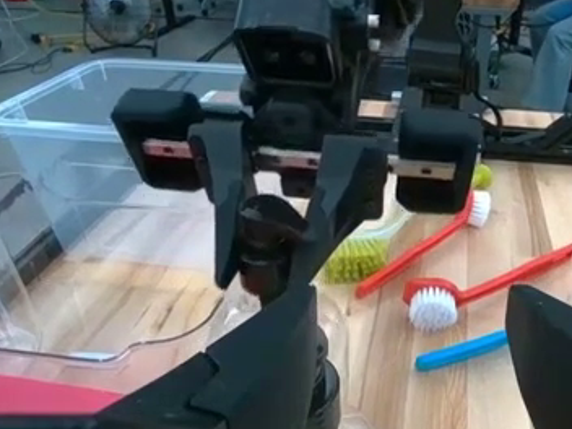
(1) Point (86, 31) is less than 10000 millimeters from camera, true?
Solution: yep
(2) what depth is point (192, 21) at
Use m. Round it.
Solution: about 4.30 meters
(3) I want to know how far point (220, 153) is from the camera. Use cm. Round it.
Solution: about 26 centimeters
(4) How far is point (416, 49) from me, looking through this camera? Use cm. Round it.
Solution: about 62 centimeters
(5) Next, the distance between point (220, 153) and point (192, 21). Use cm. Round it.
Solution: about 436 centimeters
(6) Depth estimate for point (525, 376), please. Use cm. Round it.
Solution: about 9 centimeters
